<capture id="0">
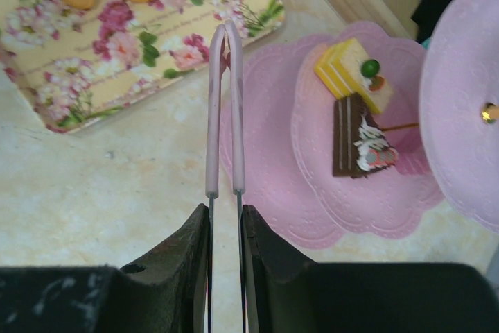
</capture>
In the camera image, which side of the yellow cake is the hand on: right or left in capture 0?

left

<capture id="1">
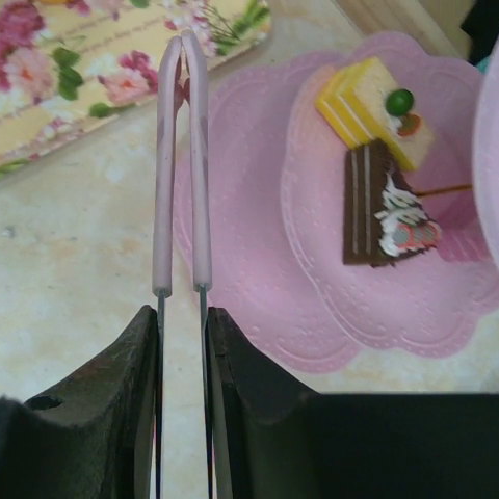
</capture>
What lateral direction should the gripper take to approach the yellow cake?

right

